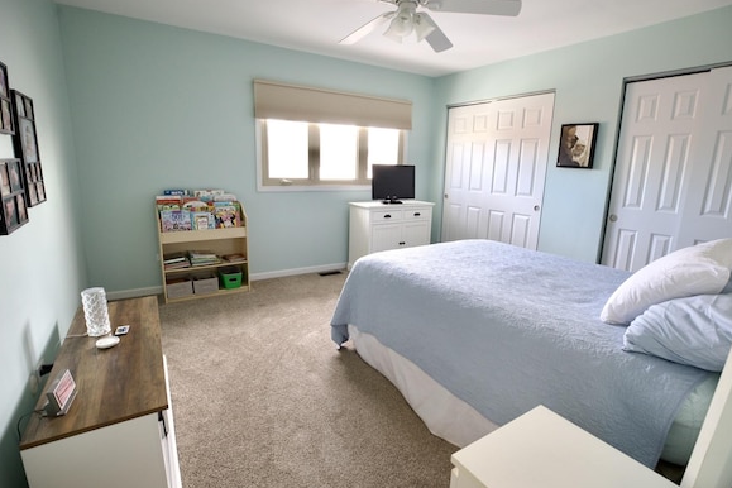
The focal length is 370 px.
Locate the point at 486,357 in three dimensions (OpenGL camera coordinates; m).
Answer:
(0.51, -0.48, -1.55)

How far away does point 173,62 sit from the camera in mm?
3209

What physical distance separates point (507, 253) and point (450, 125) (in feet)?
8.35

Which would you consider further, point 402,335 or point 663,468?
point 402,335

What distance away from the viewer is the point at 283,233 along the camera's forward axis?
13.2ft

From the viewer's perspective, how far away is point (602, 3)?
2.45 metres

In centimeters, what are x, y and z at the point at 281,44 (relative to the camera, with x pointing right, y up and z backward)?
(-82, 193, -358)

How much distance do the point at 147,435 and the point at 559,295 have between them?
5.90 ft

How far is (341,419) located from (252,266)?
2377 mm

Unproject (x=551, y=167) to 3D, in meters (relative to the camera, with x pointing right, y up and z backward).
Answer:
(1.81, 0.74, -3.56)

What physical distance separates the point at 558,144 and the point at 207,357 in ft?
11.5

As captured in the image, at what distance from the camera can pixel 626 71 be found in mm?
2946

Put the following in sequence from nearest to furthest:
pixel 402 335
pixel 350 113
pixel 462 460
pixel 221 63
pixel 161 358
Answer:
1. pixel 462 460
2. pixel 161 358
3. pixel 402 335
4. pixel 221 63
5. pixel 350 113

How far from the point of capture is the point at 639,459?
43.4 inches

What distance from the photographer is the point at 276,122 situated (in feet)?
12.5

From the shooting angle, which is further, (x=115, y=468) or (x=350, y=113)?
(x=350, y=113)

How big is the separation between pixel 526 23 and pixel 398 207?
2069mm

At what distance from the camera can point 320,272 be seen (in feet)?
14.2

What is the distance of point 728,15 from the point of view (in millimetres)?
2424

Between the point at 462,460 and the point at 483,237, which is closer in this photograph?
the point at 462,460

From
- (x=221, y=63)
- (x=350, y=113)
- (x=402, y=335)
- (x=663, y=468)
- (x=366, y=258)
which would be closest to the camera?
(x=663, y=468)

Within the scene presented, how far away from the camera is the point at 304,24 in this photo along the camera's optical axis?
119 inches

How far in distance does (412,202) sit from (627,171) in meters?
2.11
